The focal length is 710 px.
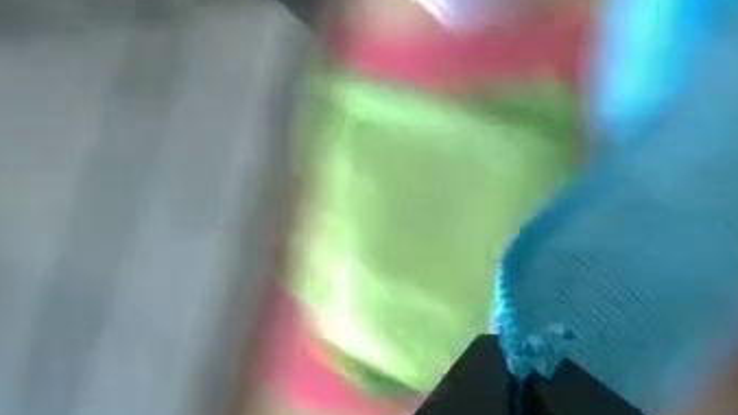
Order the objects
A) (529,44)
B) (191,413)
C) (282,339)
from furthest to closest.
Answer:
(191,413) → (282,339) → (529,44)

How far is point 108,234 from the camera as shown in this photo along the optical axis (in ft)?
6.706

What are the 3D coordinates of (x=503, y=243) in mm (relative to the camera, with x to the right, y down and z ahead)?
(74, 20, 381)

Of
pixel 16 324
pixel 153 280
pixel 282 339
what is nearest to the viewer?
pixel 282 339

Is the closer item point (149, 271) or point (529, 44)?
point (529, 44)

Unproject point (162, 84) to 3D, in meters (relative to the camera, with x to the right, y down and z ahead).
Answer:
(-0.594, -0.357, 2.177)

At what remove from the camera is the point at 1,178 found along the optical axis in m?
2.413

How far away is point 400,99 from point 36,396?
1.850 metres

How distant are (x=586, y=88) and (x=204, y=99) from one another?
1.757 metres

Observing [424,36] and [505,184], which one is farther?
[424,36]

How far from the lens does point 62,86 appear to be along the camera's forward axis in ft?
7.979

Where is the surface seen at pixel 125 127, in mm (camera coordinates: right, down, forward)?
(-705, -230, 2189)

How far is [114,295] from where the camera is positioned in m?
1.935

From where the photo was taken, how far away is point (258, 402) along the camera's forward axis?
52.7 cm

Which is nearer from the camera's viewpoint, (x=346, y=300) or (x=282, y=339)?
(x=346, y=300)

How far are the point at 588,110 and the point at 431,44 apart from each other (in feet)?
0.417

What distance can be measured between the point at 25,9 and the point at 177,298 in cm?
150.7

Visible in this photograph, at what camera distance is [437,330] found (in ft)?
1.223

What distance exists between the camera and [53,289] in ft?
6.811

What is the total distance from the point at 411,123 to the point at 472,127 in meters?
0.036

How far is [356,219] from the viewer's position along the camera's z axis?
1.343 feet

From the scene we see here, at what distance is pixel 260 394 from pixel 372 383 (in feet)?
0.481

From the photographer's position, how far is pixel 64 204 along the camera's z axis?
2.193m
